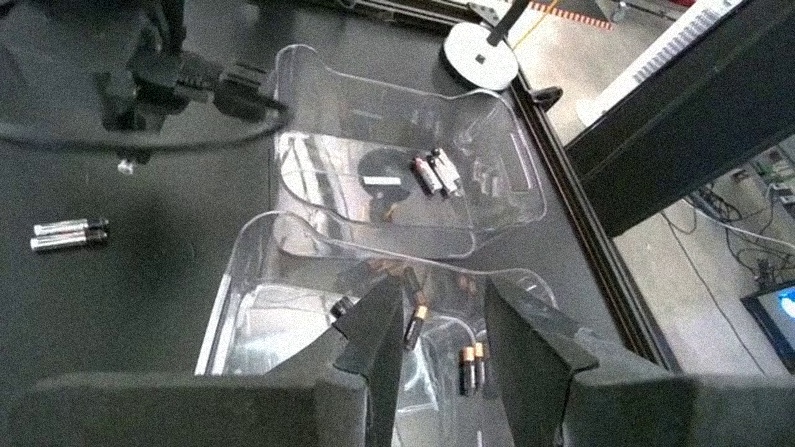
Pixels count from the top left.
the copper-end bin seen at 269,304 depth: 339mm
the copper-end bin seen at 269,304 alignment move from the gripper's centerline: left by 127mm and down by 127mm
